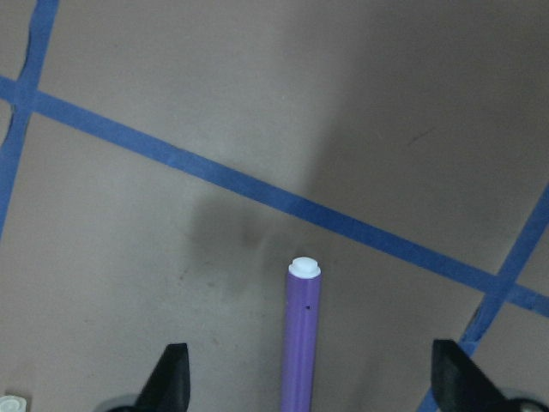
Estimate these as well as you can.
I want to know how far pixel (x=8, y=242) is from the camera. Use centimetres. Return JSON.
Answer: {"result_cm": 19.8}
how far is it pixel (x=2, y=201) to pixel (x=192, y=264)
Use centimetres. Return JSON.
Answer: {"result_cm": 9.7}
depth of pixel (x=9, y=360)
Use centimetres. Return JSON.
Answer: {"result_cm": 21.5}
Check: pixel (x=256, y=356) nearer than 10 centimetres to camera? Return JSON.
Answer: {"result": false}
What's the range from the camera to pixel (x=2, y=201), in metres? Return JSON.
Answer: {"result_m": 0.192}
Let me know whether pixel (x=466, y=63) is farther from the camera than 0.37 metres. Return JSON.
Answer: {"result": false}
